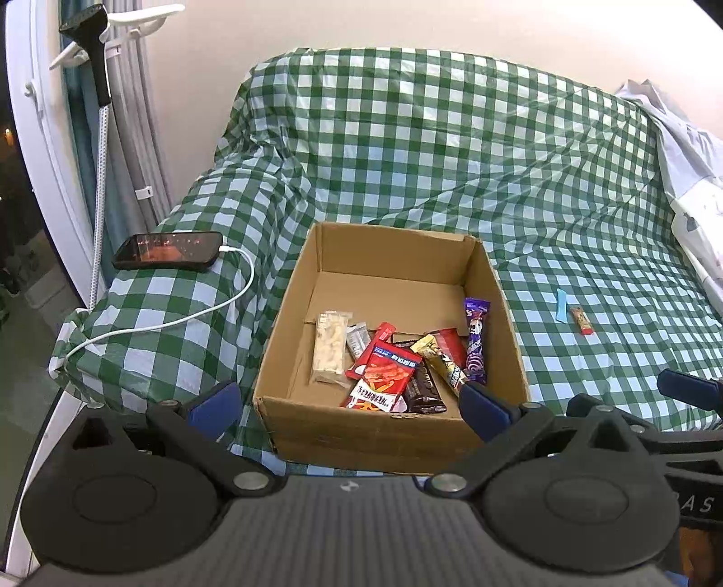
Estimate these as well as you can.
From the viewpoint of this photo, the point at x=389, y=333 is 48 centimetres away.
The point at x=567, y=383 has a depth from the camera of 45 centimetres.
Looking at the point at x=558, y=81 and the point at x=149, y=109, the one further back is the point at x=149, y=109.
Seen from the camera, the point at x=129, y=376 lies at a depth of 28 centimetres.
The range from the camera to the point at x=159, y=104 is 82 centimetres.
